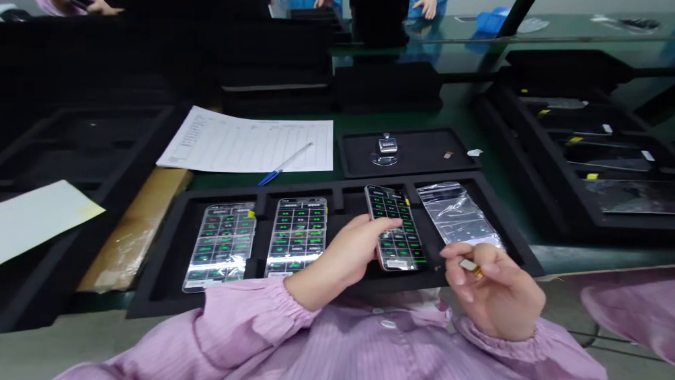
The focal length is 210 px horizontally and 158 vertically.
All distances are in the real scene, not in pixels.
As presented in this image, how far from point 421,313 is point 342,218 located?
0.287 metres

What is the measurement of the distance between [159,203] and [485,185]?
521 mm

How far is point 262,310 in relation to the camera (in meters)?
0.166

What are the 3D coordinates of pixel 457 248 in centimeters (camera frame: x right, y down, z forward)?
(11.5, 7.4, 18.7)

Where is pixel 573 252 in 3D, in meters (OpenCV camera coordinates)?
(0.350, 0.121, 0.270)

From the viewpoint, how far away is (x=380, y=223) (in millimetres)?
220

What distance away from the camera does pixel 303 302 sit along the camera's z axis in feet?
0.576

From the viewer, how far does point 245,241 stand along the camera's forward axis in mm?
306

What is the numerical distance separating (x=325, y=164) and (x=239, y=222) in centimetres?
19.7

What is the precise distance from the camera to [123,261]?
0.301 metres

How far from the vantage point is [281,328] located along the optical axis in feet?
0.547

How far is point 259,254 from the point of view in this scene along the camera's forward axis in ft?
0.953

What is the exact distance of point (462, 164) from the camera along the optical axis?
37.3 centimetres

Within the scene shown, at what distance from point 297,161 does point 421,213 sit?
26.1 centimetres

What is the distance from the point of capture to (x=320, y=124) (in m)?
0.521

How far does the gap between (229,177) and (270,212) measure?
0.499 ft

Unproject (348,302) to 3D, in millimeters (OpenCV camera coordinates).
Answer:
(18, 264, 347)

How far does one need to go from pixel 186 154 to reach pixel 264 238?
267 millimetres
